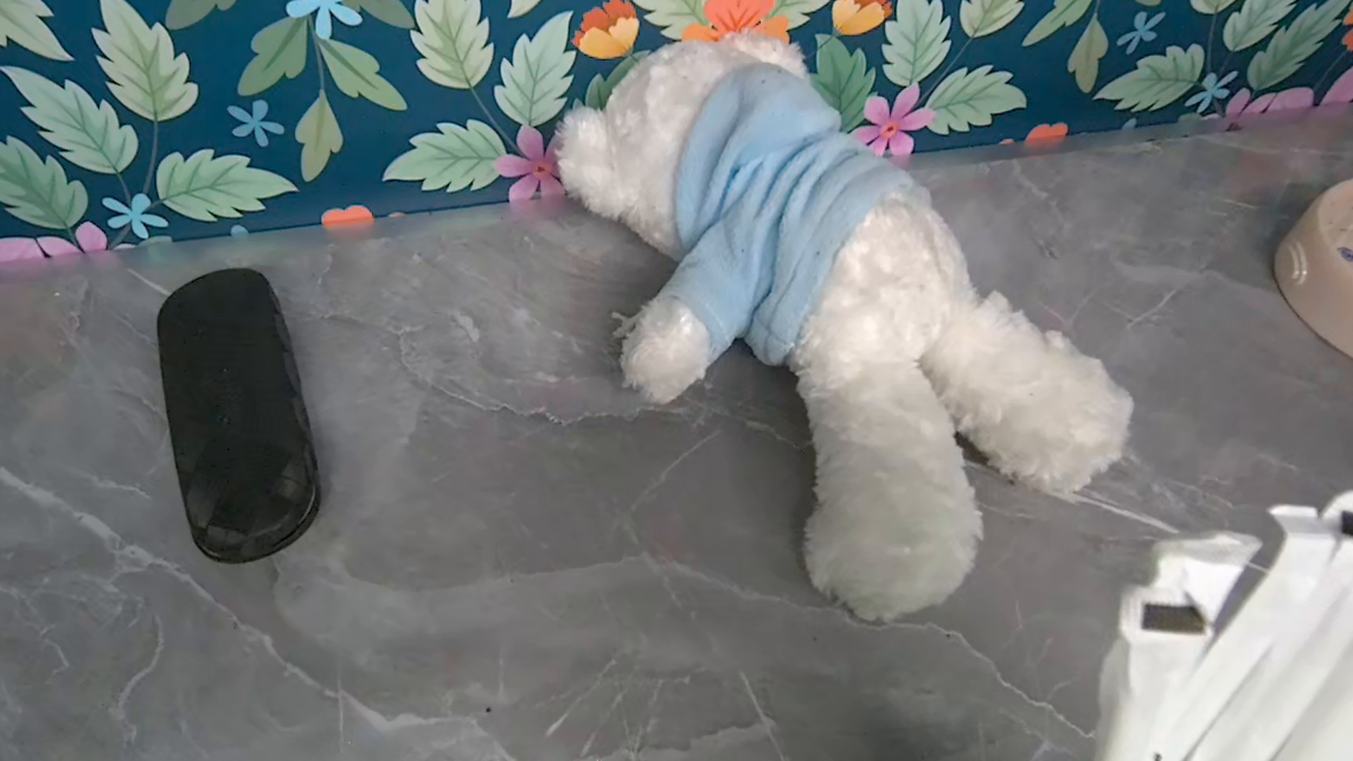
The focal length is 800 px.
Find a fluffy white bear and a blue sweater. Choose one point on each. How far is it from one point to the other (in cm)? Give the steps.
Fluffy white bear: pixel (917, 360), depth ≈ 36.6 cm
Blue sweater: pixel (775, 183), depth ≈ 37.7 cm
Gap in the image plane ≈ 10.1 cm
Depth gap = 37.7 - 36.6 = 1.1 cm
Distance = sqrt(gap in the image plane^2 + depth gap^2) = sqrt(10.1^2 + 1.1^2) = 10.2 cm
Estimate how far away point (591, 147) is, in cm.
42.9
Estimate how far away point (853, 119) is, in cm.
52.8
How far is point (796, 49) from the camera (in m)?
0.458
